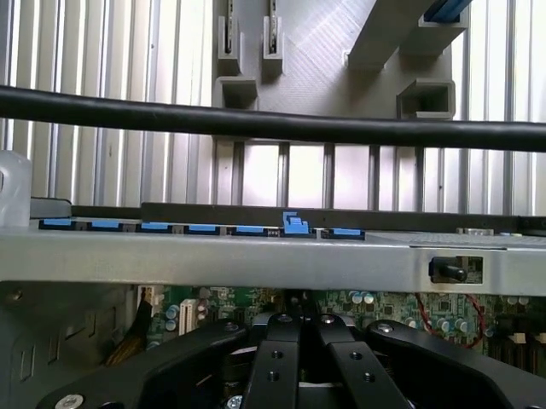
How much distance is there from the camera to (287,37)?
286 millimetres

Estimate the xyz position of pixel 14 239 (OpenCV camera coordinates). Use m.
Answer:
(-0.090, 0.011, 0.116)

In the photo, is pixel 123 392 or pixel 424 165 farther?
pixel 424 165

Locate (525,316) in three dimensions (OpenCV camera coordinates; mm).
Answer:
(204, 87, 268)

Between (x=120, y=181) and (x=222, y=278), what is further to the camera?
(x=120, y=181)

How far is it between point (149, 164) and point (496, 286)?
26.0 centimetres

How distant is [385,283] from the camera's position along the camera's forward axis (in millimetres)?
118

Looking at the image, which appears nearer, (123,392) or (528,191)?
(123,392)

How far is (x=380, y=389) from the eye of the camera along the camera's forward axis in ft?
0.240

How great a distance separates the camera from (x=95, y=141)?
289 mm

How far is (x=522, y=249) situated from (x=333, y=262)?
6.9 centimetres

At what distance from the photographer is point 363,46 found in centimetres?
25.4

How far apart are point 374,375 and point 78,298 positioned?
0.556 ft

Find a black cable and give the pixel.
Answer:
[273,127]

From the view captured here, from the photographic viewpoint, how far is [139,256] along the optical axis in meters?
0.117

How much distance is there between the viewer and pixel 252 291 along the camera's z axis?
0.269m

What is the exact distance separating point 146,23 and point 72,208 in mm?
173

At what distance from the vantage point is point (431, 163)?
11.58 inches
